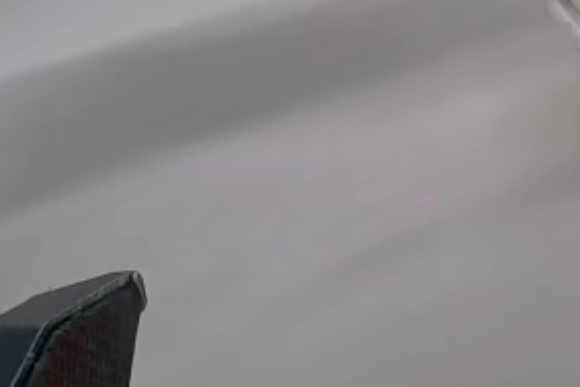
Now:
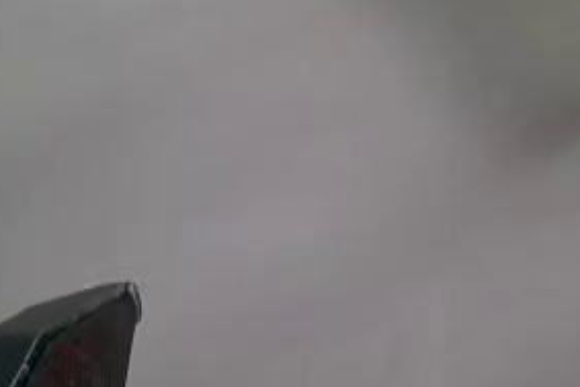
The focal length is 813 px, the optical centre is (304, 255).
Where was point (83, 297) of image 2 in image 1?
on the gripper
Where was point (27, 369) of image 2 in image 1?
on the gripper
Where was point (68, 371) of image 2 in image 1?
on the gripper
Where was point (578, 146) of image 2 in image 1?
out of view
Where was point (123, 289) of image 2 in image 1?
on the gripper
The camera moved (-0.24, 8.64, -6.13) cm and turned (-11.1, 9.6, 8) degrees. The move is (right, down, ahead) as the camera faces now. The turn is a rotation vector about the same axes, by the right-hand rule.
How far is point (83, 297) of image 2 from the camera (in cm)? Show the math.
Same point in image 1: it moves with the camera, so can't triangulate
Depth ≈ 9.3 cm
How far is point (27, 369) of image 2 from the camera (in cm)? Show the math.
Same point in image 1: it moves with the camera, so can't triangulate
Depth ≈ 7.1 cm
